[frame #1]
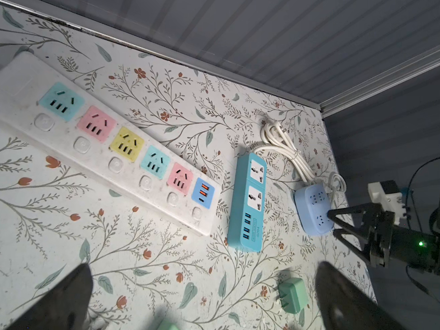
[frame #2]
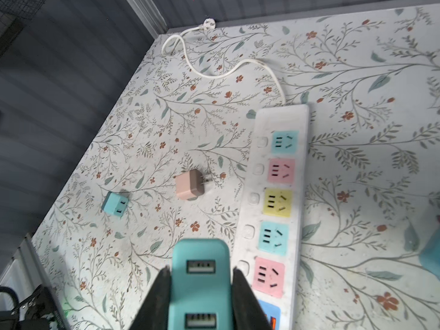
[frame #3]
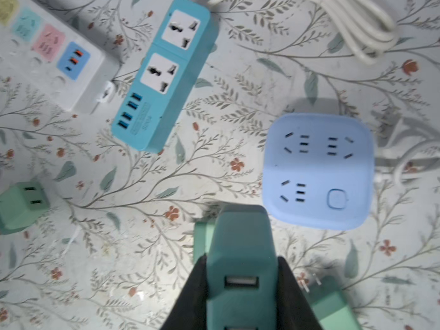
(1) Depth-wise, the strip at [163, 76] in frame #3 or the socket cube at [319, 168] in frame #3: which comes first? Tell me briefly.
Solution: That would be the socket cube.
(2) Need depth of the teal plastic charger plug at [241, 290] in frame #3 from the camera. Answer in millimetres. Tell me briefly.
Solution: It's about 75 mm away.
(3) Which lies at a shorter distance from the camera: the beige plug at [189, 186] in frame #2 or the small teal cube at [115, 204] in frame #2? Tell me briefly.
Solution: The beige plug is closer to the camera.
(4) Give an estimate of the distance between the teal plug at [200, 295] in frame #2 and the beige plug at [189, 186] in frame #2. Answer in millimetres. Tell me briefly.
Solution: Around 267 mm.
